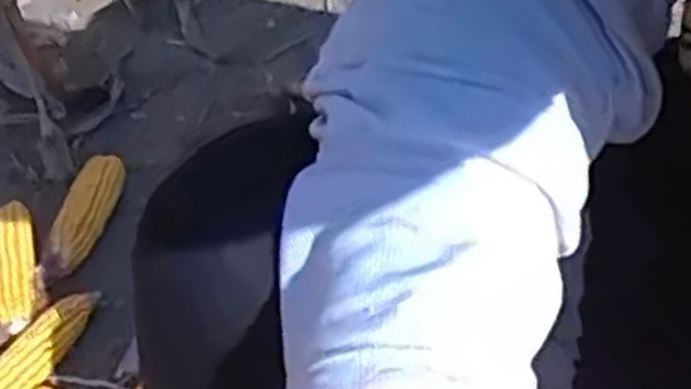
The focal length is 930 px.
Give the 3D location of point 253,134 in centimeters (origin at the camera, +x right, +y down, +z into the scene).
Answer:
(-3.8, -2.5, 37.4)

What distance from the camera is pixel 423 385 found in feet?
0.789

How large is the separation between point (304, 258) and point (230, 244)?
3.2 cm

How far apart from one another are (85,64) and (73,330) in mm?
438

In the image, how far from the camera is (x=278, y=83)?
1089 millimetres

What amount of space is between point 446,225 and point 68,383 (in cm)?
65.7

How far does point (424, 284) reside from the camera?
0.254m

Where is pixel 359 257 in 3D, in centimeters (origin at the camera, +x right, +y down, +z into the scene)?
(0.3, 1.8, 27.1)

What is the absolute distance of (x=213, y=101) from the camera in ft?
3.547

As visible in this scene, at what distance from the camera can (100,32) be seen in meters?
1.235

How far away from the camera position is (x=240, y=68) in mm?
1129

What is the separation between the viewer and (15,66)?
117.2 cm

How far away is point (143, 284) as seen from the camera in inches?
13.84

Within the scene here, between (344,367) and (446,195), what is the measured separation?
0.058m

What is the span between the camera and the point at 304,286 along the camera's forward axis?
29.5 cm

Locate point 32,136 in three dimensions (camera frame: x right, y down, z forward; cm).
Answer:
(-34.7, -6.4, 100.2)
